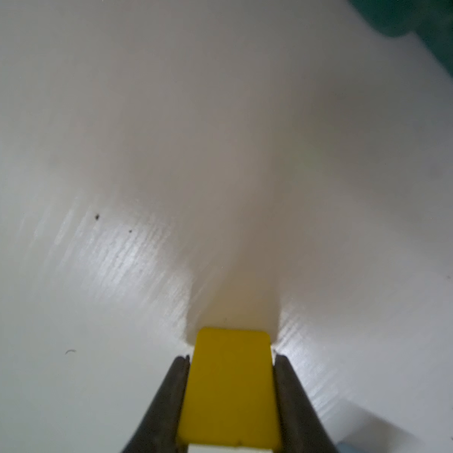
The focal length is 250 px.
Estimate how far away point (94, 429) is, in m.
0.125
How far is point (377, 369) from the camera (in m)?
0.106
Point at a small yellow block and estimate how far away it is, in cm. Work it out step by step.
Location: (230, 416)
Edges: (187, 385), (275, 391)
Size in the image = √((275 - 187)² + (391 - 385)²) = 88 px
Physical size ≈ 2.7 cm
Distance from the camera = focal length · physical size / size in the image = 250 · 2.7 / 88 = 7.7 cm
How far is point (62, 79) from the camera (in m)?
0.072
